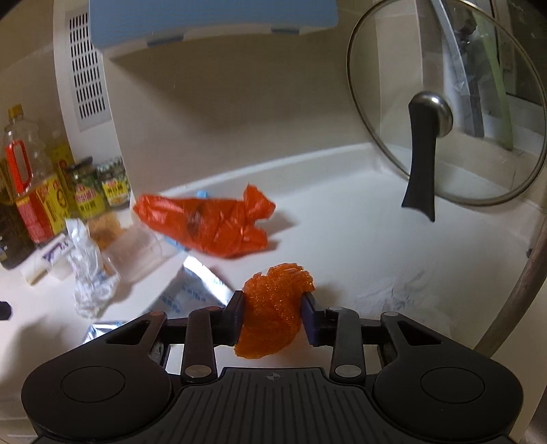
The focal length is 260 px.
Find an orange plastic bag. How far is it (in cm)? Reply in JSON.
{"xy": [217, 227], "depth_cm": 26.2}
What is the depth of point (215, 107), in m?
0.313
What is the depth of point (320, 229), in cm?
32.6
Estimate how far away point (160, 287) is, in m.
0.259
